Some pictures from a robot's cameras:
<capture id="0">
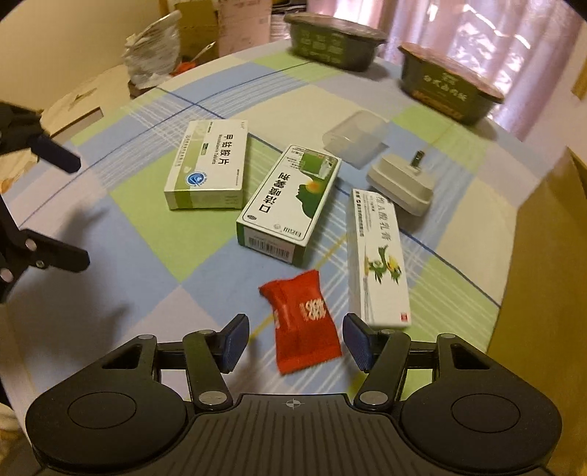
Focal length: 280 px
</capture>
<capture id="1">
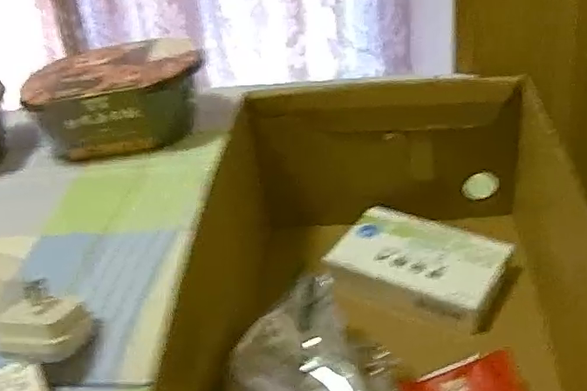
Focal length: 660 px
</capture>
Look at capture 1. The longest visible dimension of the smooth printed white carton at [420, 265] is 13cm.
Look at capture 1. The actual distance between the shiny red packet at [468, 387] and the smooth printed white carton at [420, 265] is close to 12cm.
